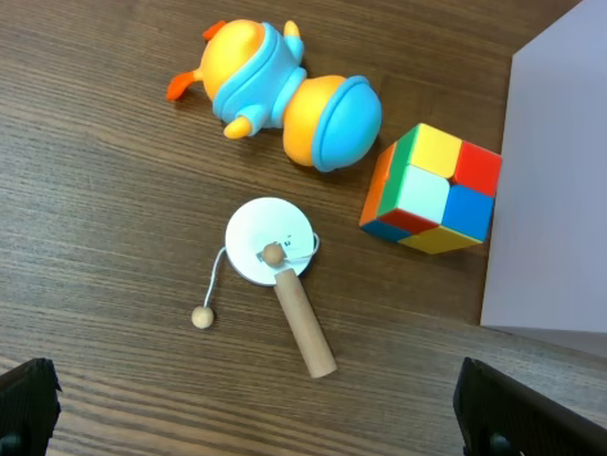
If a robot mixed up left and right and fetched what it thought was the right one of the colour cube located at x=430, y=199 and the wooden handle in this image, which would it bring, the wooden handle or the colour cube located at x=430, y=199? the wooden handle
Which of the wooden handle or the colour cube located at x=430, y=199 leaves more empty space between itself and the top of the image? the wooden handle
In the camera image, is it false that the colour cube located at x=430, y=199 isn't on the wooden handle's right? yes
